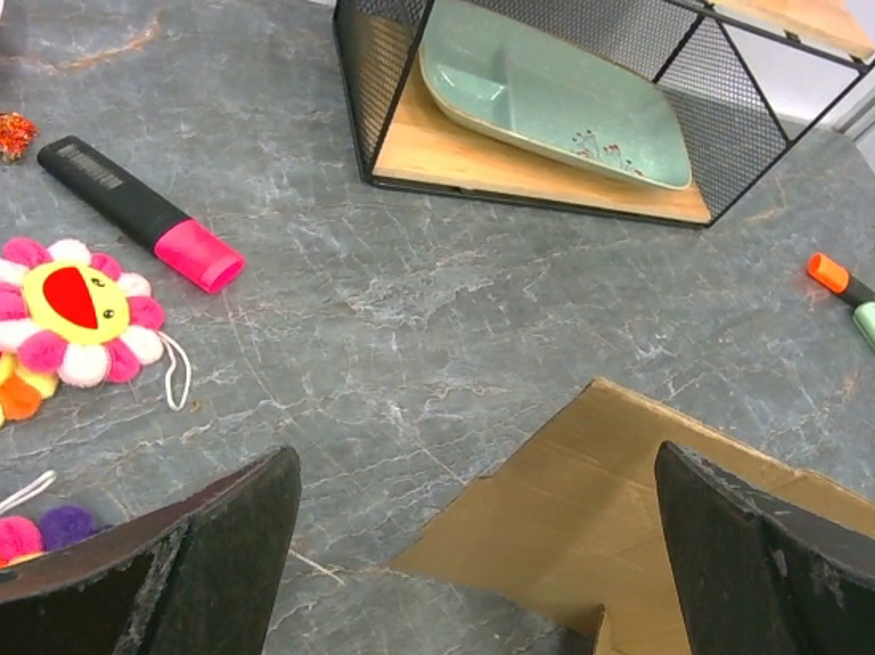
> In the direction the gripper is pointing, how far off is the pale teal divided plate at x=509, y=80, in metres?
0.379 m
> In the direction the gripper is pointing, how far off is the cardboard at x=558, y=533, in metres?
0.023 m
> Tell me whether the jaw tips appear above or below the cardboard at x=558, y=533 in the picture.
above
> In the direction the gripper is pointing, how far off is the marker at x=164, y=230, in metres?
0.166 m
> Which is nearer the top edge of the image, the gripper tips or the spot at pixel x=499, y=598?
the gripper tips
